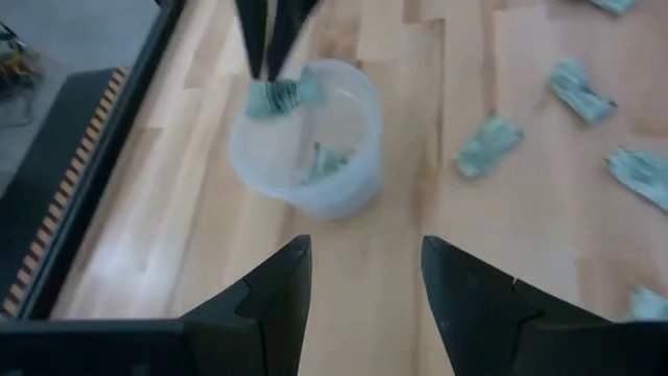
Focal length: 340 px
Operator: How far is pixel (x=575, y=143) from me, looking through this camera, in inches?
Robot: Approx. 9.7 inches
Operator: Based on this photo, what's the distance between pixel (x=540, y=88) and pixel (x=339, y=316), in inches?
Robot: Approx. 9.5 inches
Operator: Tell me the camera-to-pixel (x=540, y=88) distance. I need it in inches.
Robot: Approx. 10.8 inches
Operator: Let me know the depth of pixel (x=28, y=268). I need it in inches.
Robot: Approx. 59.1 inches
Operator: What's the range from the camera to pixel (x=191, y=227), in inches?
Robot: Approx. 12.6 inches
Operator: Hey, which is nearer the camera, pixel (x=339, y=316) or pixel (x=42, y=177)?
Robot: Pixel (x=339, y=316)
